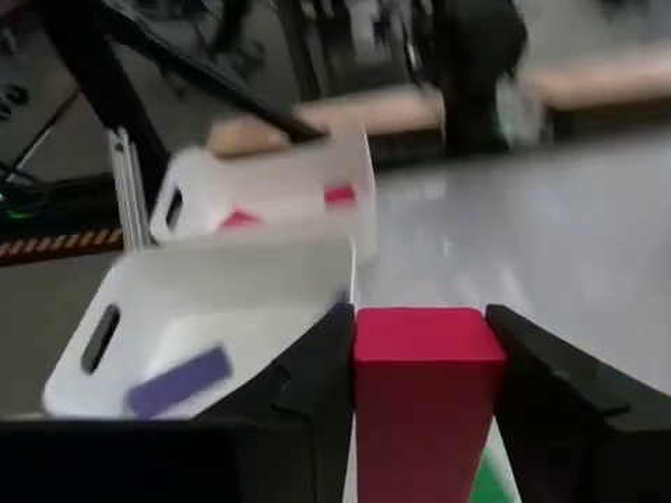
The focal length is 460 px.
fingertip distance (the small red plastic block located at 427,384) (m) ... 0.024
